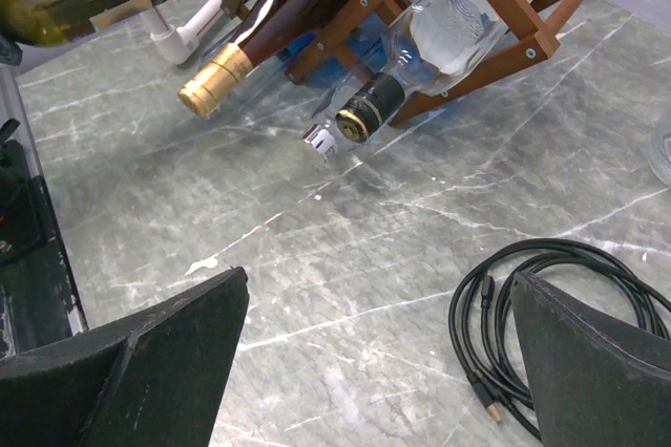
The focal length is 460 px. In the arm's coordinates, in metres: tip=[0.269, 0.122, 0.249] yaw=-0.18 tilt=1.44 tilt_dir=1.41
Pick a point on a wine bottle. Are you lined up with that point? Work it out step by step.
Wine bottle: pixel (47, 11)
Where the gripper would land if it went straight down: (431, 416)
Offset right in the picture ≈ -0.317 m
Offset up in the picture ≈ 0.310 m
Picture right, in the arm's axes = (cos(yaw), sin(yaw)) = (cos(-0.18), sin(-0.18)) = (0.984, -0.179)
Picture up, in the arm's axes = (-sin(yaw), cos(yaw)) = (0.179, 0.984)
Move = offset right × picture right + offset up × picture up = -0.317 × (0.984, -0.179) + 0.310 × (0.179, 0.984) = (-0.256, 0.362) m
Goal = tip + move = (0.269, 0.122) + (-0.256, 0.362) = (0.013, 0.484) m
Distance to move = √((-0.256)² + 0.362²) = 0.443 m
Lined up (within 0.02 m)? 0.443 ≥ 0.02, so no
